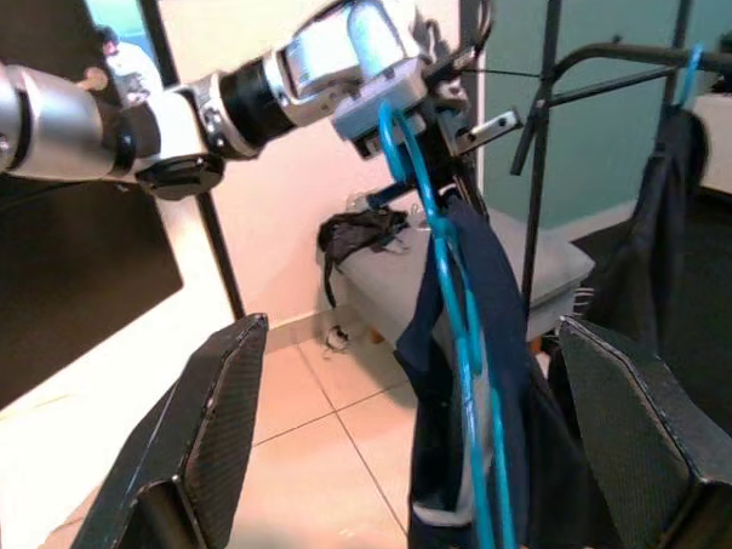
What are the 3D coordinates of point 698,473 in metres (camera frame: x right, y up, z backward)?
(0.045, -0.027, -0.065)

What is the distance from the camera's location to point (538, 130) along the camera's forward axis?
2.164ft

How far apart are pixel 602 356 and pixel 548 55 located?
0.628m

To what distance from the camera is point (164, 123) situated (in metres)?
0.344

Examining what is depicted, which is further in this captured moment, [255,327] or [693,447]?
[255,327]

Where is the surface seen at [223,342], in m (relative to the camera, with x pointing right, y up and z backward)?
(-0.027, -0.013, -0.095)

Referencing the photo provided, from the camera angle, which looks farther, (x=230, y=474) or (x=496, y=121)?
(x=496, y=121)

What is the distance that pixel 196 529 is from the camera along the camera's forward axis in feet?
0.236

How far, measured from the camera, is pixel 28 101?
27.8 cm

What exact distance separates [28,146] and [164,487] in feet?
0.965

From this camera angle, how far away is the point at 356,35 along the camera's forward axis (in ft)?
0.927

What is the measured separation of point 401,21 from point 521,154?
1.475 ft

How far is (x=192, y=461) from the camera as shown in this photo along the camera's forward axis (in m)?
0.071

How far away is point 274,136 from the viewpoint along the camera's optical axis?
359 millimetres

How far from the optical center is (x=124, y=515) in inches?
2.50

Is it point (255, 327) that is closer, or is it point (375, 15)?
point (255, 327)

